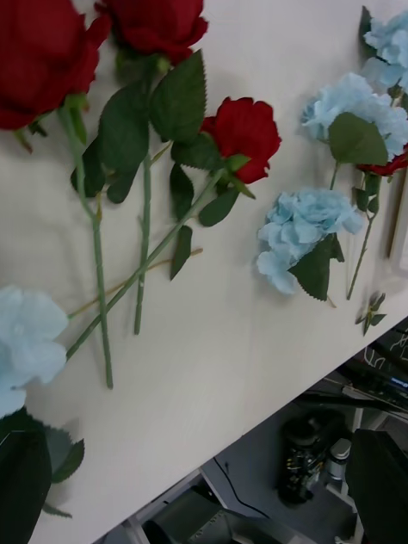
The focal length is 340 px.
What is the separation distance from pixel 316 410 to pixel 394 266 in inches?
72.02

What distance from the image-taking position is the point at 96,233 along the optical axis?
11.50 inches

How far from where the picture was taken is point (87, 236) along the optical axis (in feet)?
0.947

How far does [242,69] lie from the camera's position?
36.8cm

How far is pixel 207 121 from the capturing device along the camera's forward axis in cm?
31.8

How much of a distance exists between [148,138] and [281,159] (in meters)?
0.233

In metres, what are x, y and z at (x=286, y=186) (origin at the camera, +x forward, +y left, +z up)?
(0.466, -0.113, 0.118)

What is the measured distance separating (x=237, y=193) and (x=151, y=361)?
21.1cm

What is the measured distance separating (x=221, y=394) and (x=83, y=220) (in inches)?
12.06

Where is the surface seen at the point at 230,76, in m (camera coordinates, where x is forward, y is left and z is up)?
(0.359, -0.028, 0.210)

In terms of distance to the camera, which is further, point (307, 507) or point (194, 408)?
point (307, 507)

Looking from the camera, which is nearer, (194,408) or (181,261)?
(181,261)

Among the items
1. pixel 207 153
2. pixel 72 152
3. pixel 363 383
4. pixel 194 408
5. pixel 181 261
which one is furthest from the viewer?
pixel 363 383

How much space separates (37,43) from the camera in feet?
0.599

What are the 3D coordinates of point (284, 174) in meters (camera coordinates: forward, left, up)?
(0.457, -0.109, 0.133)

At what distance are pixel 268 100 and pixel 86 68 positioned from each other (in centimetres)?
27.0

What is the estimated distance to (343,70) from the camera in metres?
0.502

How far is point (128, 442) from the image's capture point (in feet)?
1.207

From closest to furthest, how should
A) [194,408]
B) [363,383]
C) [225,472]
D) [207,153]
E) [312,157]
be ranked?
1. [207,153]
2. [194,408]
3. [312,157]
4. [363,383]
5. [225,472]

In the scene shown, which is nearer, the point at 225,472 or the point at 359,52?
the point at 359,52

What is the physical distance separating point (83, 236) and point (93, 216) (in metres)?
0.019

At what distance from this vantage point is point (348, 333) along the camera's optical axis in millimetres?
732

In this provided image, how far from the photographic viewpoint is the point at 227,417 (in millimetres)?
486
